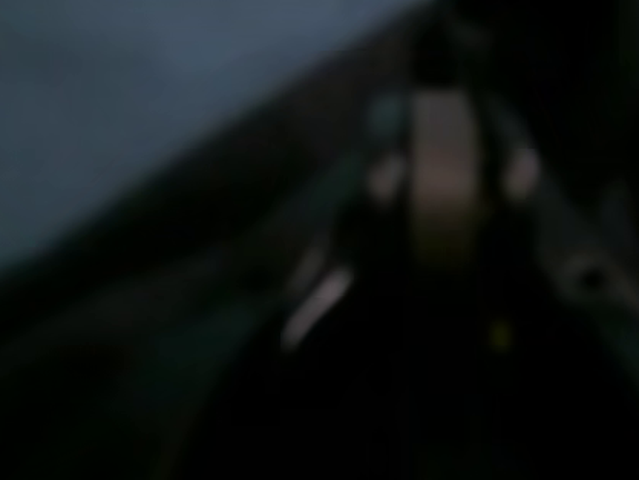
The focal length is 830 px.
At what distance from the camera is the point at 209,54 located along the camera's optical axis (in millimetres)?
145

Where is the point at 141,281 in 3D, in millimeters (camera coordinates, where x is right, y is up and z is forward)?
(-26, -6, 133)

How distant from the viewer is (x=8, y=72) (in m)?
0.136

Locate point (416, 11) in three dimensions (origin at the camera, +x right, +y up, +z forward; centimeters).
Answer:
(1.9, 4.4, 15.7)

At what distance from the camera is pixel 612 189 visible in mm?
150

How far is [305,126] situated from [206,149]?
1.6 centimetres

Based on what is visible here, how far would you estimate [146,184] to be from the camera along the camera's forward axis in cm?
13.8

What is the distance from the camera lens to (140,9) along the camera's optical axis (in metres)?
0.143

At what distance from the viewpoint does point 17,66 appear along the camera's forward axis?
5.38 inches

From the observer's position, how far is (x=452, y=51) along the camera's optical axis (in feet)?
0.447

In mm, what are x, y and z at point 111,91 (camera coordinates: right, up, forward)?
(-33, 24, 140)

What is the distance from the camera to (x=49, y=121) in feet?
0.449

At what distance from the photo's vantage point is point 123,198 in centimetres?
13.7
